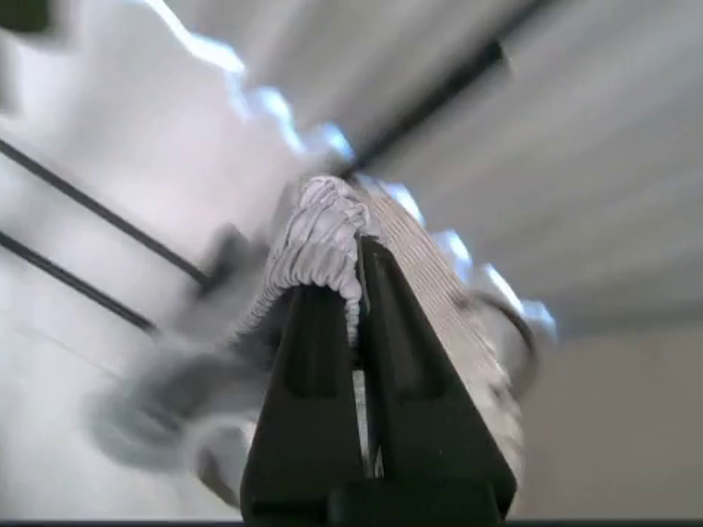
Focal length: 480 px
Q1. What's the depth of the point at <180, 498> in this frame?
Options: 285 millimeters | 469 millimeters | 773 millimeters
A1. 773 millimeters

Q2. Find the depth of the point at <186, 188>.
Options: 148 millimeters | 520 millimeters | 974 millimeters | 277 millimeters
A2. 974 millimeters

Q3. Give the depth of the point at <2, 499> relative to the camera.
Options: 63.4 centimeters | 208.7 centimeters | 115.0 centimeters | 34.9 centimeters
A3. 63.4 centimeters

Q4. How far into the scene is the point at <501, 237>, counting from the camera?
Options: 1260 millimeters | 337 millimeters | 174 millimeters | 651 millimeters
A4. 1260 millimeters

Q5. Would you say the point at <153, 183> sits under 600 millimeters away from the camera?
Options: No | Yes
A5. No

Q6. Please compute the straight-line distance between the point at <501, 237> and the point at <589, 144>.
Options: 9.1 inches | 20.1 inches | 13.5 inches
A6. 13.5 inches

